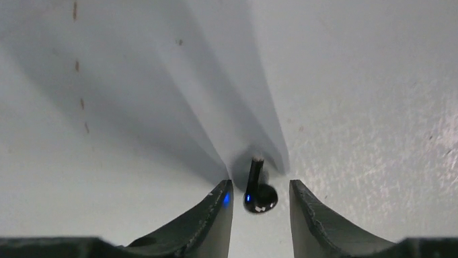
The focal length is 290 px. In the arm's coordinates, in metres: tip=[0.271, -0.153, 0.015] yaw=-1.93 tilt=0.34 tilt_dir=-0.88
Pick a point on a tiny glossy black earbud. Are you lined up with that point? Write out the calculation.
Tiny glossy black earbud: pixel (260, 196)
Spot straight below the gripper: (260, 185)
Offset right in the picture ≈ 0.000 m
Offset up in the picture ≈ -0.005 m
Picture right, in the arm's axes = (cos(yaw), sin(yaw)) = (cos(-1.93), sin(-1.93)) = (-0.352, -0.936)
Picture up, in the arm's axes = (-sin(yaw), cos(yaw)) = (0.936, -0.352)
Move = offset right × picture right + offset up × picture up = 0.000 × (-0.352, -0.936) + (-0.005) × (0.936, -0.352) = (-0.005, 0.002) m
Goal = tip + move = (0.271, -0.153) + (-0.005, 0.002) = (0.266, -0.151) m
Length of the move = √((-0.005)² + 0.002²) = 0.005 m
Lined up (within 0.02 m)? 0.005 < 0.02, so yes
